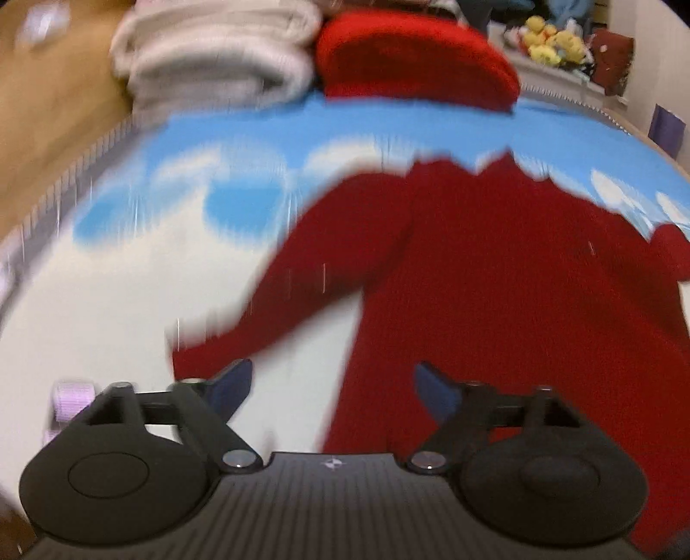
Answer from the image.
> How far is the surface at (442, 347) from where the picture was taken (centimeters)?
It's roughly 29.1 centimeters from the lens.
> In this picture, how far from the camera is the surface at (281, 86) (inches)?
Maybe 26.8 inches.
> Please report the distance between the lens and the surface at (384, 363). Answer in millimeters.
Around 281 millimeters.
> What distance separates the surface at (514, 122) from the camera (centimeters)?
I'd say 73.2 centimeters.
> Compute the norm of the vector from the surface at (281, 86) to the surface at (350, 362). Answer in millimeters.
Estimated: 711 millimeters.
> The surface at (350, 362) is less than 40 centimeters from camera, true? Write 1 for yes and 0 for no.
1
